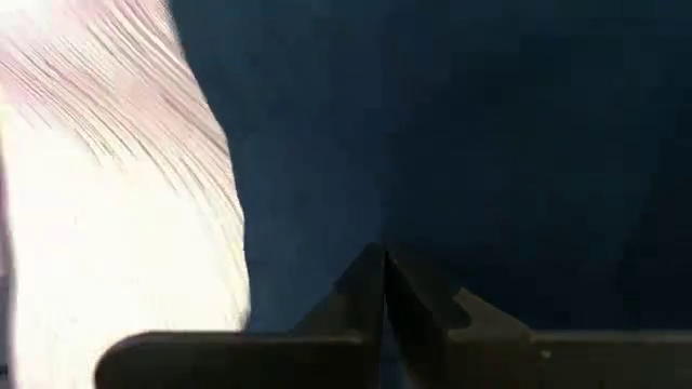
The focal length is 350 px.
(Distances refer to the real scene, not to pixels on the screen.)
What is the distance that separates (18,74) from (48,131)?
73 mm

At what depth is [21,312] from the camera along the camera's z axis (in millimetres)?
225

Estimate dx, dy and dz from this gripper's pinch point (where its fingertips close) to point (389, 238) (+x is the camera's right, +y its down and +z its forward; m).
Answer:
(0.002, -0.006, 0.005)

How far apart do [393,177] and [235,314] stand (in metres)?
0.08

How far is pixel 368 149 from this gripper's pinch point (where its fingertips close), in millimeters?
37

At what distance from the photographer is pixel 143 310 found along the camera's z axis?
166 millimetres

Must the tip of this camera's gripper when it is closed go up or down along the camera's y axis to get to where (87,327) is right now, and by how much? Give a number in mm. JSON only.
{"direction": "down", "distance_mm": 51}

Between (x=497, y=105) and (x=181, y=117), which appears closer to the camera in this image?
(x=497, y=105)

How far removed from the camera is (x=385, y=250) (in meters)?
0.10

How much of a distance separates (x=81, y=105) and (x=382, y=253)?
0.22m

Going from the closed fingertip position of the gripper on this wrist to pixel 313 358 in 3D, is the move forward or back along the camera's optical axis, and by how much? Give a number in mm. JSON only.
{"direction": "back", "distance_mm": 75}

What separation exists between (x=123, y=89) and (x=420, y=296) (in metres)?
0.20

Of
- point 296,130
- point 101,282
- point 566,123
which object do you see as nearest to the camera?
point 566,123

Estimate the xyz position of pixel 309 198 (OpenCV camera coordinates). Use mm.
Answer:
(-15, 0, 128)

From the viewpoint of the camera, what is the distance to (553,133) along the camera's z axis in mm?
96

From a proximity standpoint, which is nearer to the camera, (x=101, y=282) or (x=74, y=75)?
(x=101, y=282)

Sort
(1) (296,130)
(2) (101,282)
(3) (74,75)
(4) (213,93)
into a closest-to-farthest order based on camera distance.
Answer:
(1) (296,130), (4) (213,93), (2) (101,282), (3) (74,75)

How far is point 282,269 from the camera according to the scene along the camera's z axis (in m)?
0.13

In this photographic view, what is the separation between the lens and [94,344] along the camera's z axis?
0.598ft

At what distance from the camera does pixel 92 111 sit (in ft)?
0.68

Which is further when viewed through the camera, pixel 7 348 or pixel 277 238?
pixel 7 348

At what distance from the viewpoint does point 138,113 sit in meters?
0.18

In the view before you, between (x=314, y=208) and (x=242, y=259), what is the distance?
3.9 cm

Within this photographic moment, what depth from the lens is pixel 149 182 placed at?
17.4 centimetres

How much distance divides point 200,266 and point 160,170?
0.179ft

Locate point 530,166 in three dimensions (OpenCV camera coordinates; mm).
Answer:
(50, -9, 98)

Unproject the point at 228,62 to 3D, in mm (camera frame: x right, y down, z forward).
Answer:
(-53, -59, 152)
